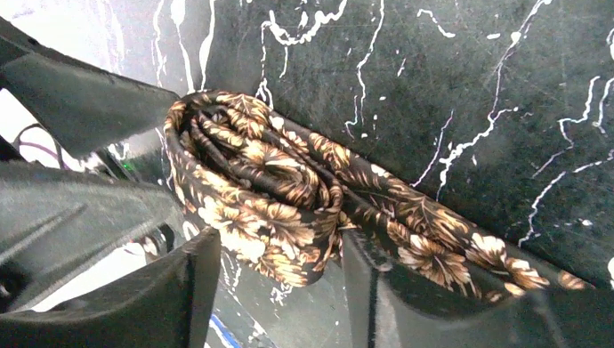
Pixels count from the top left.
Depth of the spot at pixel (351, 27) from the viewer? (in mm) It's roughly 133 millimeters from the lens.
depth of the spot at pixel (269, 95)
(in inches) About 6.9 inches.
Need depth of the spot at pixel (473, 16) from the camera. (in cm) Roughly 10.5 centimeters from the viewpoint.
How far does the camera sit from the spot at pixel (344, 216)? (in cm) It's about 15.5 centimeters away.
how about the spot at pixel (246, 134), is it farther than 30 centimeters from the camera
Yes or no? no
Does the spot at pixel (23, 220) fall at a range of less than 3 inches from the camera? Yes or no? no
